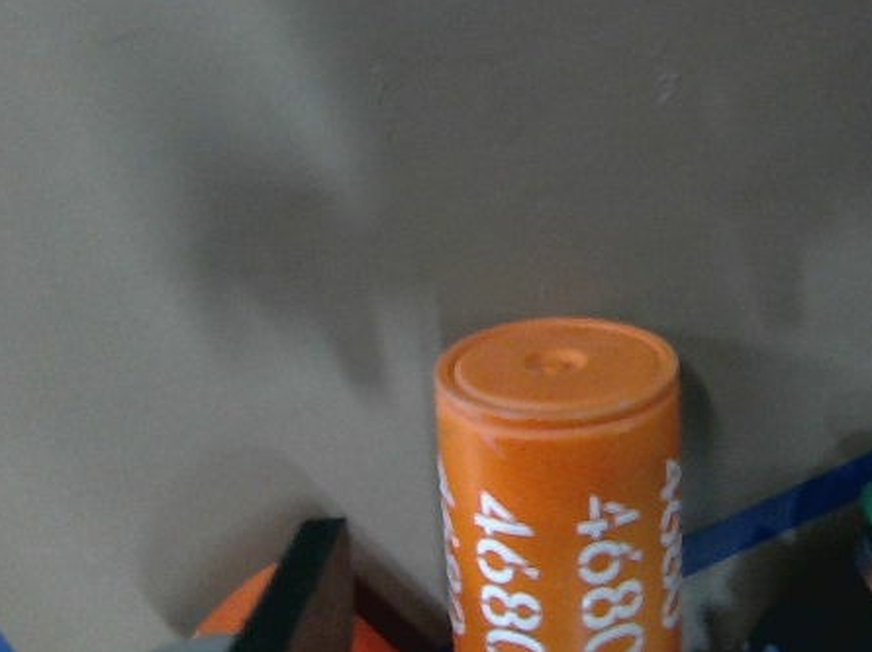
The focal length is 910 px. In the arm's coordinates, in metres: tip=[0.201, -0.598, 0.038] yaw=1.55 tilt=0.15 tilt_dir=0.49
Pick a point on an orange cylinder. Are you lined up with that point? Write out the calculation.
Orange cylinder: at (559, 406)
Spot straight below the gripper: (631, 528)
Offset right in the picture: about -0.012 m
Offset up in the picture: about 0.024 m
Picture right, in the arm's axes = (cos(yaw), sin(yaw)) = (cos(1.55), sin(1.55)) = (0.021, 1.000)
Picture up, in the arm's axes = (-sin(yaw), cos(yaw)) = (-1.000, 0.021)
Move = offset right * picture right + offset up * picture up = -0.012 * (0.021, 1.000) + 0.024 * (-1.000, 0.021) = (-0.024, -0.011) m
Target = tip + move = (0.201, -0.598) + (-0.024, -0.011) = (0.177, -0.609) m
Distance to move = sqrt((-0.024)^2 + (-0.011)^2) = 0.026 m
Lined up (within 0.02 m)? 0.026 >= 0.02, so no
